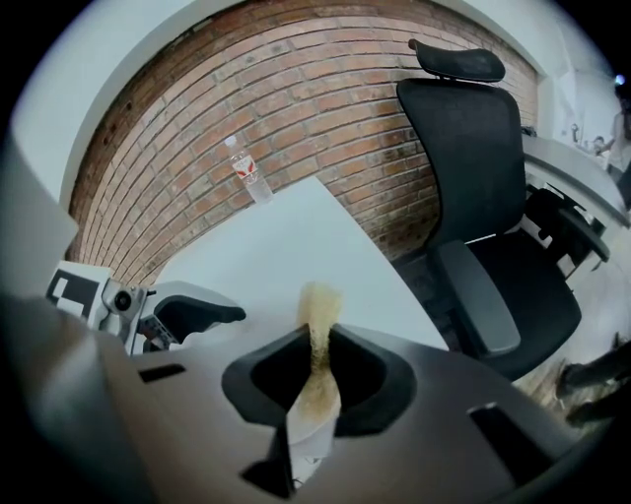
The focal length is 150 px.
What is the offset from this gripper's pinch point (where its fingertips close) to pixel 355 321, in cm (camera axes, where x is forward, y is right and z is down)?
(1.5, 3.8, 0.8)

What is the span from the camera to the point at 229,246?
1.108 ft

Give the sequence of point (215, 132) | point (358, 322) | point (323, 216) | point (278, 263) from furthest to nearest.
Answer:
point (215, 132) > point (323, 216) > point (278, 263) > point (358, 322)

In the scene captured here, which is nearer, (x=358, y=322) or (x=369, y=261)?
(x=358, y=322)

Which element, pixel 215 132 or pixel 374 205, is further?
pixel 374 205

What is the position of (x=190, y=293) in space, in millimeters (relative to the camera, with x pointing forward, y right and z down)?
(125, -136, 45)

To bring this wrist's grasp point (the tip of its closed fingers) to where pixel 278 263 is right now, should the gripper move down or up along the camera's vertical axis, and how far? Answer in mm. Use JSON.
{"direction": "up", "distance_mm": 35}

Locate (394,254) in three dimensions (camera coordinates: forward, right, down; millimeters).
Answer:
(872, 465, 19)

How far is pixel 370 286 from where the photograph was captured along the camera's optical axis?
13.9 centimetres

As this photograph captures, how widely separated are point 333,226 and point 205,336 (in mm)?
255

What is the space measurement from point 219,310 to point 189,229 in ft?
1.98

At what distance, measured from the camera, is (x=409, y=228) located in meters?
0.76

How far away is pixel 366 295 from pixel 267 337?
110 millimetres

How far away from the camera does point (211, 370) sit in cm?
12.5

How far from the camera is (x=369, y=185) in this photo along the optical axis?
1.852 feet

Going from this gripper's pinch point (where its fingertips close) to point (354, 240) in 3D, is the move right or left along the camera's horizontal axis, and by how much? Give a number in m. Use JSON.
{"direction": "right", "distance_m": 0.052}

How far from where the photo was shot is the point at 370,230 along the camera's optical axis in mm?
713

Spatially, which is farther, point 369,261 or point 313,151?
point 313,151

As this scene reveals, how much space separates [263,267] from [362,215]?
1.767ft

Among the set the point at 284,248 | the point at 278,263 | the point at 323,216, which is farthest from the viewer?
the point at 323,216

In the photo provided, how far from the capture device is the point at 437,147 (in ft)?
0.99

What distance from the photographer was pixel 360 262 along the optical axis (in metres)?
0.17

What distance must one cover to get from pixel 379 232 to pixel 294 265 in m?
0.64

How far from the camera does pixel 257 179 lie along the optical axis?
0.41 m

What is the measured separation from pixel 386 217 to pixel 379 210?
68 mm

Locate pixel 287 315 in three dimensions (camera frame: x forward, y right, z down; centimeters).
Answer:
(15.2, -3.5, 6.9)

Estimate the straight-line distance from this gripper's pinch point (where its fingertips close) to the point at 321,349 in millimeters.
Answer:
22
